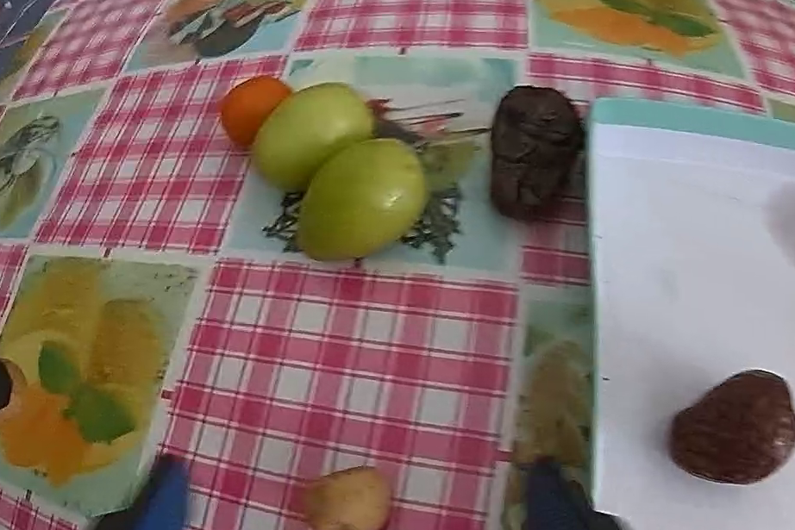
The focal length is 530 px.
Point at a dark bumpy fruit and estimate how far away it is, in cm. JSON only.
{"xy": [740, 433], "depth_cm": 12.1}
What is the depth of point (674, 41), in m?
0.207
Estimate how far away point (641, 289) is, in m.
0.169
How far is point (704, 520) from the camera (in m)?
0.135
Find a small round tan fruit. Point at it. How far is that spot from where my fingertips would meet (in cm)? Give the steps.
Where the fingertips would meet: pixel (356, 468), depth ≈ 12.9 cm
Small round tan fruit: pixel (347, 507), depth ≈ 14.7 cm
Ahead = object depth - fingertip depth = 14.7 - 12.9 = 1.8 cm
Right of the fingertips ≈ -0.3 cm
Down from the fingertips ≈ 1.7 cm
Distance = sqrt(ahead^2 + right^2 + down^2) = sqrt(1.8^2 + (-0.3)^2 + 1.7^2) = 2.5 cm
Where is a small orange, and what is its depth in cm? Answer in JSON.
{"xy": [247, 106], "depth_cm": 21.3}
